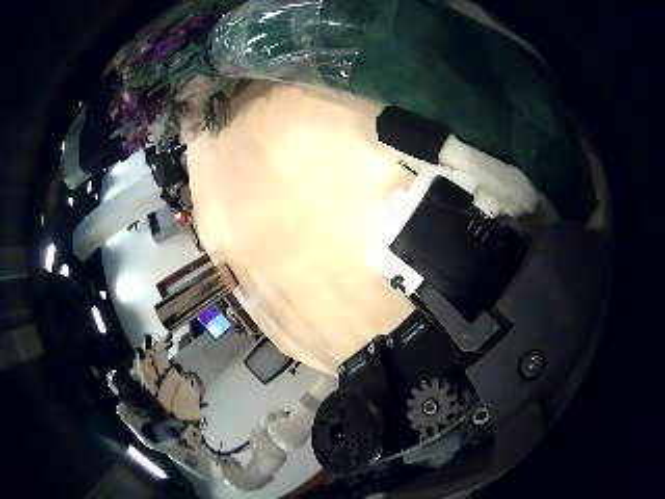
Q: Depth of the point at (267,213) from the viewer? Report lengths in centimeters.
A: Depth: 17 cm.
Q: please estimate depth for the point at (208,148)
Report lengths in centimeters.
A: 20 cm from the camera.
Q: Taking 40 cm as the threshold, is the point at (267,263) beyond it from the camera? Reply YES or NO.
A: NO
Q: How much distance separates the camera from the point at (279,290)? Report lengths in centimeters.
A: It's roughly 26 cm from the lens.
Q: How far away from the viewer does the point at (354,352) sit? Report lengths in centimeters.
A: It's about 21 cm away.
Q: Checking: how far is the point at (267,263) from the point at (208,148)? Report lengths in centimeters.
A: Approximately 23 cm.
